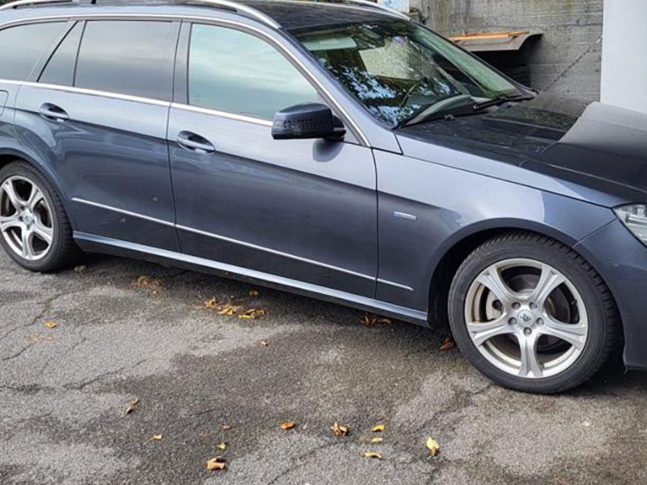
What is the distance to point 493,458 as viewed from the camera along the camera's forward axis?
10.9ft

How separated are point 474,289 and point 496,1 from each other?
25.7 ft

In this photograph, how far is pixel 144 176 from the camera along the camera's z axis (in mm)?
4893

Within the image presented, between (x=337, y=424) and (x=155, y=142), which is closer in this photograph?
(x=337, y=424)

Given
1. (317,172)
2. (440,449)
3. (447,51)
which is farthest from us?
(447,51)

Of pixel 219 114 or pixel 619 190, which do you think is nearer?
pixel 619 190

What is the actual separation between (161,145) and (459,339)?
1.99 m

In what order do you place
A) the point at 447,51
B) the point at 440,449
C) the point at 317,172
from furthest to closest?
1. the point at 447,51
2. the point at 317,172
3. the point at 440,449

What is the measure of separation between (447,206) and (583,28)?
24.7 ft

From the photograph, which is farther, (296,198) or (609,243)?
(296,198)

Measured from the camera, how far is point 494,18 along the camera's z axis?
10.8 metres

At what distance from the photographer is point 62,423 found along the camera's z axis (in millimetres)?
3774

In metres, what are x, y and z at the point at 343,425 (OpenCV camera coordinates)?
(0.08, 0.77, 3.63)

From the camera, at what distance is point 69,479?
10.9 feet

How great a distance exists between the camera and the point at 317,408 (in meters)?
3.79

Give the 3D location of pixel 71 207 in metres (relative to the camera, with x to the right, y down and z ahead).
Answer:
(-1.53, -0.22, 5.36)

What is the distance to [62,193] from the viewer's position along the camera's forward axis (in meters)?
5.36

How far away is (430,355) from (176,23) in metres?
2.33

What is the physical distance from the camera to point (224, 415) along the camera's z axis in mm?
3752

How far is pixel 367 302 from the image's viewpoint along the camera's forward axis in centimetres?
421

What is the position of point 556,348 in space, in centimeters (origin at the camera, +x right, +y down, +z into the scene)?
(105, 48, 384)

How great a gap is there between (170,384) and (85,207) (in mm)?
1639

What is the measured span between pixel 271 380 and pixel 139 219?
146cm
